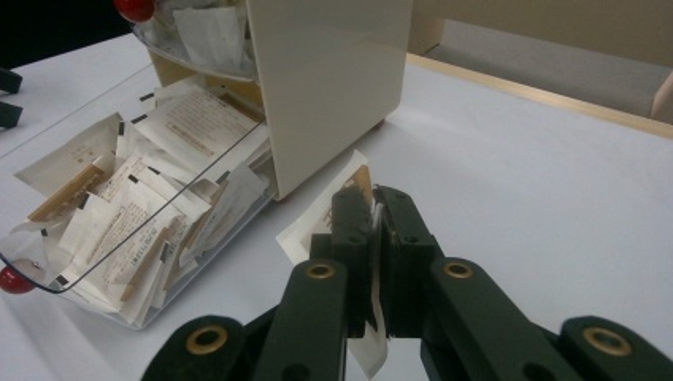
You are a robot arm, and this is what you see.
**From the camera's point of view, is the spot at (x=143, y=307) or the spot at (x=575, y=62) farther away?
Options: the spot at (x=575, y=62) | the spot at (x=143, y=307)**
the spot at (x=575, y=62)

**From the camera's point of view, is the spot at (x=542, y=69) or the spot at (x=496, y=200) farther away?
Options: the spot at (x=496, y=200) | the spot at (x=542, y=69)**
the spot at (x=542, y=69)

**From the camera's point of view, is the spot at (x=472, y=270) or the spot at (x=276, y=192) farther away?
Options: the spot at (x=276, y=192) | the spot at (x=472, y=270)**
the spot at (x=276, y=192)

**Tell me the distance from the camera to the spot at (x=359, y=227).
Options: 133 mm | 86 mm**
86 mm

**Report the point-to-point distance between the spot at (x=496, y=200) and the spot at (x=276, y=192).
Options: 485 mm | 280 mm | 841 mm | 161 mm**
161 mm

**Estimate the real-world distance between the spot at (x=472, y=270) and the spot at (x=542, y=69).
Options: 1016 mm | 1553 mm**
1553 mm

